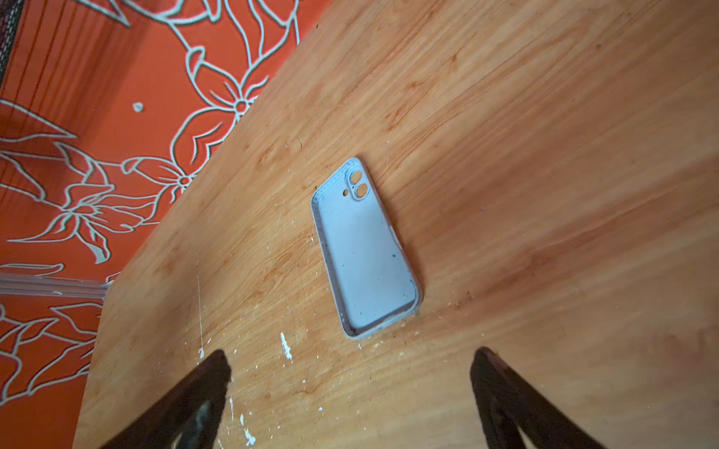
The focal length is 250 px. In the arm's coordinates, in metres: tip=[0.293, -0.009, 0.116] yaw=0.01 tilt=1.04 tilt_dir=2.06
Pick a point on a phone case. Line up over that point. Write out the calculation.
Phone case: pixel (373, 279)
Spot straight below the gripper: (442, 347)
Error right in the image ≈ -0.052 m
Error up in the image ≈ 0.048 m
Image right, in the arm's axes = (cos(yaw), sin(yaw)) = (cos(0.01), sin(0.01)) = (1.000, 0.010)
Image up, in the arm's axes = (-sin(yaw), cos(yaw)) = (-0.010, 1.000)
Move = error right * image right + error up * image up = -0.052 * (1.000, 0.010) + 0.048 * (-0.010, 1.000) = (-0.052, 0.047) m
New position = tip + move = (0.293, -0.009) + (-0.052, 0.047) = (0.241, 0.038) m
Distance to move = sqrt((-0.052)^2 + 0.047^2) = 0.070 m
Lined up already (within 0.02 m)? 0.070 >= 0.02, so no
